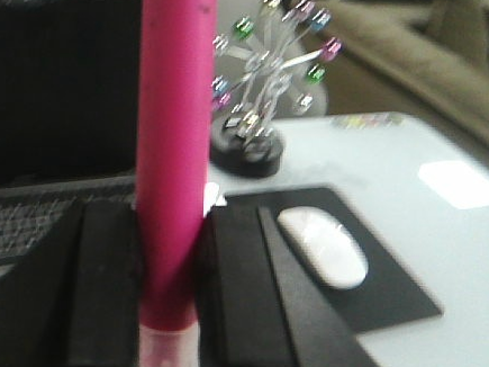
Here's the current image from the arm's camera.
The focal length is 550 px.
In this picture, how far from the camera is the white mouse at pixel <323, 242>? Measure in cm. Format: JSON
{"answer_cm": 58.6}
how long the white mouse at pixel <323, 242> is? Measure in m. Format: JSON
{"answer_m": 0.110}
